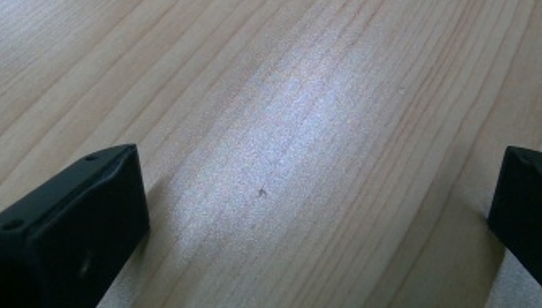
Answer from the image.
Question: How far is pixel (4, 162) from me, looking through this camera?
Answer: Somewhere near 4.2 in.

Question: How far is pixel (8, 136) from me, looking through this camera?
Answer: Somewhere near 4.4 in.

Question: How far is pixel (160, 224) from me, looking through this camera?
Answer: Somewhere near 3.9 in.

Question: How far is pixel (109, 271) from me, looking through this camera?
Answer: Somewhere near 2.8 in.

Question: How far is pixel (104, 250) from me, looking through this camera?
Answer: Somewhere near 2.8 in.

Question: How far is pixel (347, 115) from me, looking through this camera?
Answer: Somewhere near 4.3 in.

